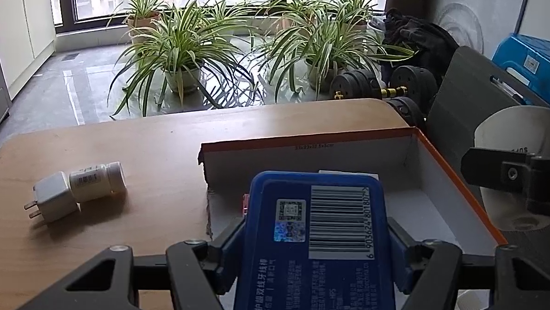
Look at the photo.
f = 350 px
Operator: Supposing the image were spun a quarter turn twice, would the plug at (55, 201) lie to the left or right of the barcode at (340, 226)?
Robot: right
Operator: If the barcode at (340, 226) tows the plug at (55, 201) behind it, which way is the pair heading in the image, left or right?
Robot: right
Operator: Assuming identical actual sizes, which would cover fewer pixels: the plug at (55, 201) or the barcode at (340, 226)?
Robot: the plug
